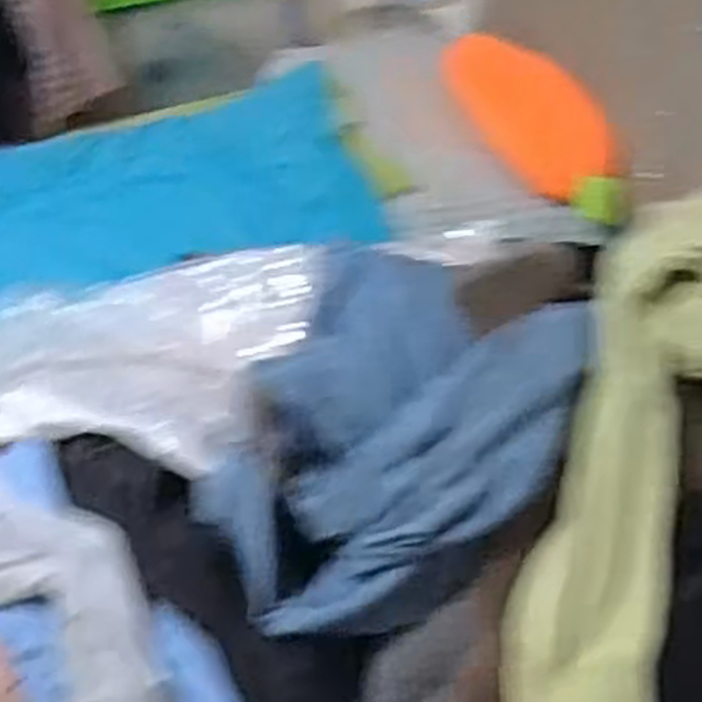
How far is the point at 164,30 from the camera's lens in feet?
6.037

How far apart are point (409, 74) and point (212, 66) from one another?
38.3cm

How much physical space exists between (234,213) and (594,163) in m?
0.538

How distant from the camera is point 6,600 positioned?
2.844 feet

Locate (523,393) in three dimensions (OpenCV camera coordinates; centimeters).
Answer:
(13.1, 3.2, 80.1)

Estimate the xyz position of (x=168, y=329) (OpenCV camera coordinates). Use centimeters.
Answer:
(-21.7, -2.5, 120.3)

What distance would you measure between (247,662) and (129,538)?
0.558 ft

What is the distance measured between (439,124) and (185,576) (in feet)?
3.488

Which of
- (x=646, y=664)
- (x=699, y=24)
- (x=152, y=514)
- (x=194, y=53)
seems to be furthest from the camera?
(x=194, y=53)

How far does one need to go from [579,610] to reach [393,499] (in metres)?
0.154

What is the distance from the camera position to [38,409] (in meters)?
1.018

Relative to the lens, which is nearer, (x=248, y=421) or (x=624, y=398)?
(x=624, y=398)

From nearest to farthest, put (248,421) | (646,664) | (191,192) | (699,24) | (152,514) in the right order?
1. (646,664)
2. (152,514)
3. (248,421)
4. (699,24)
5. (191,192)

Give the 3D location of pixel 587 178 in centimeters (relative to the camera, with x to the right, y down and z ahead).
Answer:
(34.6, -25.4, 152.5)

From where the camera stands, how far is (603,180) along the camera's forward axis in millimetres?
1505

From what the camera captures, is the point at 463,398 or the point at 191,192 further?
the point at 191,192

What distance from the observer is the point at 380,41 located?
184.6cm

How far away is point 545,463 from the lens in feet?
2.617

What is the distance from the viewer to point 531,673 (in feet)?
2.441

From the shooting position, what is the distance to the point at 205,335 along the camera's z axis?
119.8cm

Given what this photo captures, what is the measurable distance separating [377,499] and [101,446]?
1.081ft

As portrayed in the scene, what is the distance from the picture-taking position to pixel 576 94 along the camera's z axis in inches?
61.22

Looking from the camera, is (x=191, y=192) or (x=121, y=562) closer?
(x=121, y=562)
